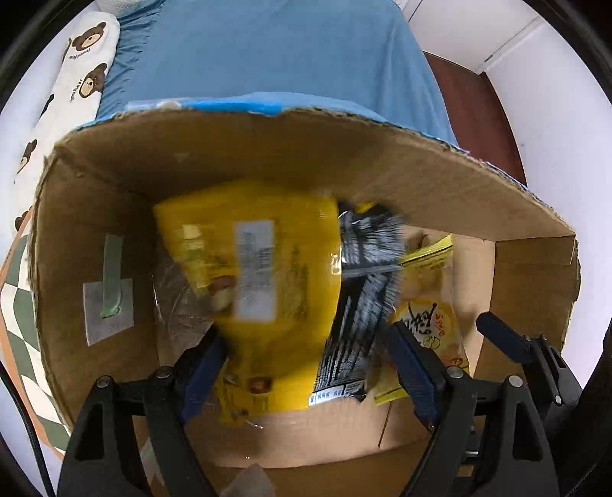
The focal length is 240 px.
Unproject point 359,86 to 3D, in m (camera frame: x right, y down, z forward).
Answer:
(0.148, -0.481, 0.518)

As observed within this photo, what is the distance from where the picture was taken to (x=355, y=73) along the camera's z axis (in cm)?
51.5

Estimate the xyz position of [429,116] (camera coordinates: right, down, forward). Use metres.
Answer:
(0.363, -0.423, 0.534)

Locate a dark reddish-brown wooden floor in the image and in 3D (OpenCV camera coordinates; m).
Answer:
(474, 114), at (1.053, -0.910, 0.987)

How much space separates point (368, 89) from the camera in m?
0.518

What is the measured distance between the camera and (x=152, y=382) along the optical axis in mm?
61

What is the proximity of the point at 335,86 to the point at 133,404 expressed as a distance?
0.709m

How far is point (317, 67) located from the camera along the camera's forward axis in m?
0.507

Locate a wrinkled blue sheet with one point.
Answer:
[275, 50]

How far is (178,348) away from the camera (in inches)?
5.99

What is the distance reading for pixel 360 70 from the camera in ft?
1.688

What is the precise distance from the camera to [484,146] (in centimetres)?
100.9

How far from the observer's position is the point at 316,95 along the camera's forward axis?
509 millimetres
